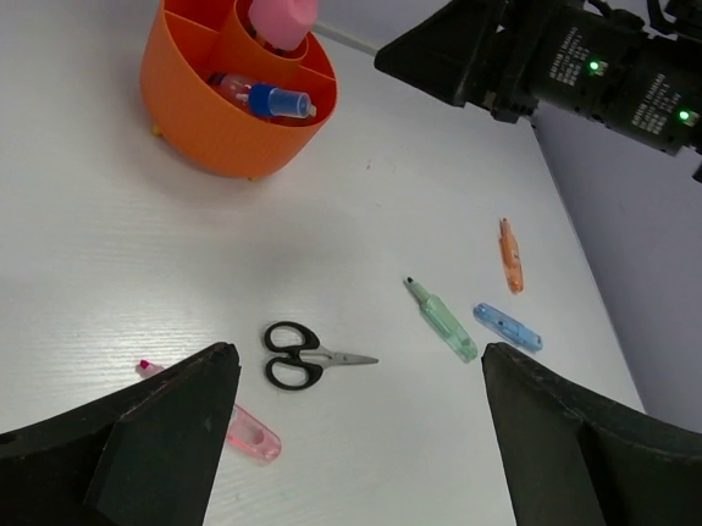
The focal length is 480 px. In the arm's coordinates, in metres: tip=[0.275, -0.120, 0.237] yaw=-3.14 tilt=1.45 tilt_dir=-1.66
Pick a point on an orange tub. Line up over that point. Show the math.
Orange tub: at (197, 36)
Going straight down, the gripper lands at: (163, 467)
Gap right in the image ~ -0.063 m, ignoring height (the point only appears right of the landing spot because of the viewpoint)
Gap up in the image ~ 0.282 m
Image right, in the arm's axes = (cos(yaw), sin(yaw)) = (cos(-3.14), sin(-3.14)) = (-1.000, -0.002)
Image up, in the arm's axes = (-sin(yaw), cos(yaw)) = (0.002, -1.000)
Move = gap right * image right + gap up * image up = -0.063 * (-1.000, -0.002) + 0.282 * (0.002, -1.000) = (0.064, -0.282) m
New position = tip + move = (0.275, -0.120) + (0.064, -0.282) = (0.339, -0.402) m
Length of the move = sqrt(0.064**2 + (-0.282)**2) = 0.289 m
Lined up before the move (within 0.02 m)? 0.289 >= 0.02, so no
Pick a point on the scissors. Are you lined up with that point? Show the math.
Scissors: at (308, 348)
Going straight down, the gripper lands at: (163, 467)
Gap right in the image ~ 0.095 m
Gap up in the image ~ 0.108 m
Image right, in the arm's axes = (cos(yaw), sin(yaw)) = (cos(-3.14), sin(-3.14)) = (-1.000, -0.002)
Image up, in the arm's axes = (-sin(yaw), cos(yaw)) = (0.002, -1.000)
Move = gap right * image right + gap up * image up = 0.095 * (-1.000, -0.002) + 0.108 * (0.002, -1.000) = (-0.095, -0.108) m
New position = tip + move = (0.275, -0.120) + (-0.095, -0.108) = (0.180, -0.228) m
Length of the move = sqrt((-0.095)**2 + (-0.108)**2) = 0.144 m
Lined up (within 0.02 m)? 0.144 >= 0.02, so no
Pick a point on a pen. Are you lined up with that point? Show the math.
Pen: at (436, 311)
Going straight down, the gripper lands at: (163, 467)
Gap right in the image ~ 0.241 m
Gap up in the image ~ 0.186 m
Image right, in the arm's axes = (cos(yaw), sin(yaw)) = (cos(-3.14), sin(-3.14)) = (-1.000, -0.002)
Image up, in the arm's axes = (-sin(yaw), cos(yaw)) = (0.002, -1.000)
Move = gap right * image right + gap up * image up = 0.241 * (-1.000, -0.002) + 0.186 * (0.002, -1.000) = (-0.241, -0.186) m
New position = tip + move = (0.275, -0.120) + (-0.241, -0.186) = (0.034, -0.306) m
Length of the move = sqrt((-0.241)**2 + (-0.186)**2) = 0.304 m
Lined up (within 0.02 m)? 0.304 >= 0.02, so no
